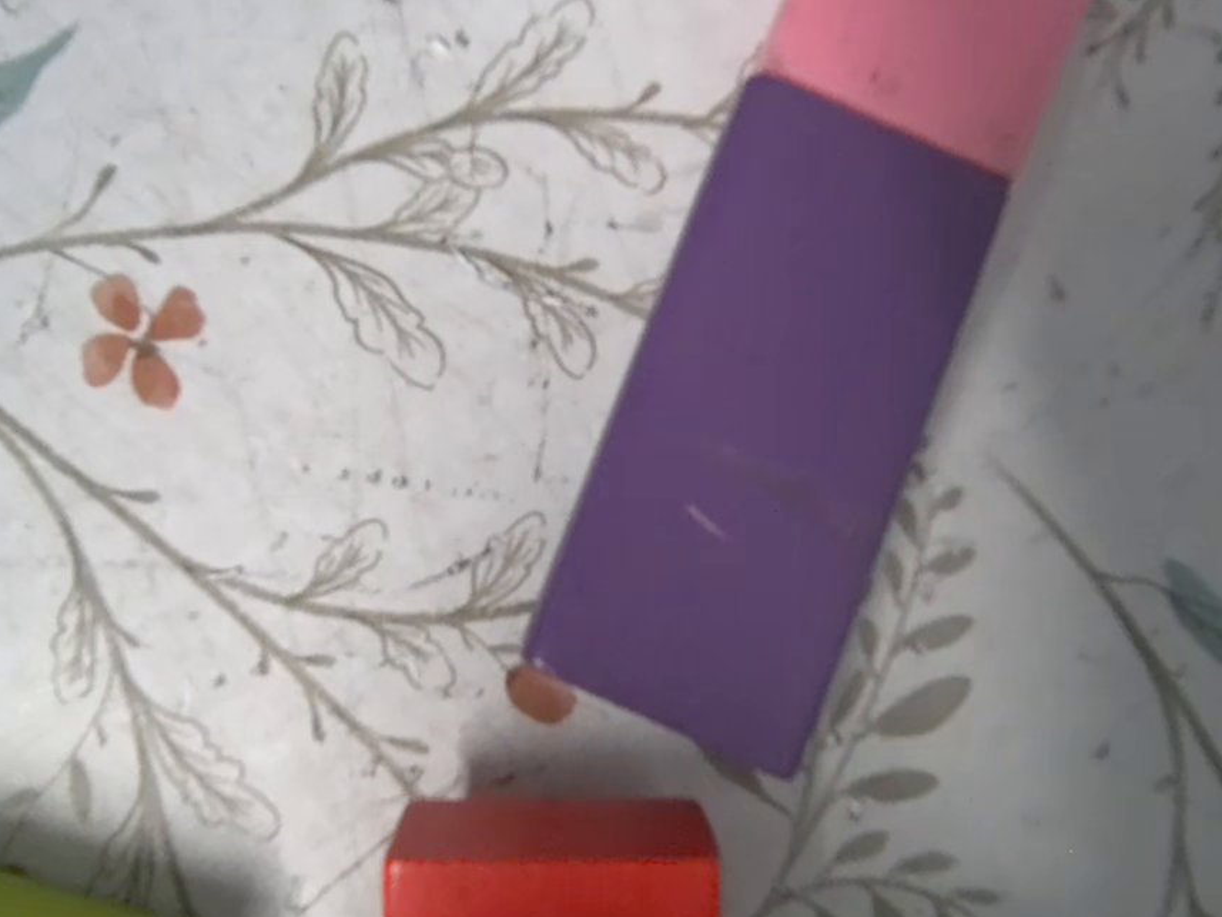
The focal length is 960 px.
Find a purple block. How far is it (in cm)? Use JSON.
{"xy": [774, 402], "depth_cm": 9.3}
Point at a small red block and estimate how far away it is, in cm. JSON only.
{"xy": [546, 907], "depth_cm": 8.4}
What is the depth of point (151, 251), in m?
0.107
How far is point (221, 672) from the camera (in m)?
0.105
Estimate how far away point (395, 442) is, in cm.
10.6
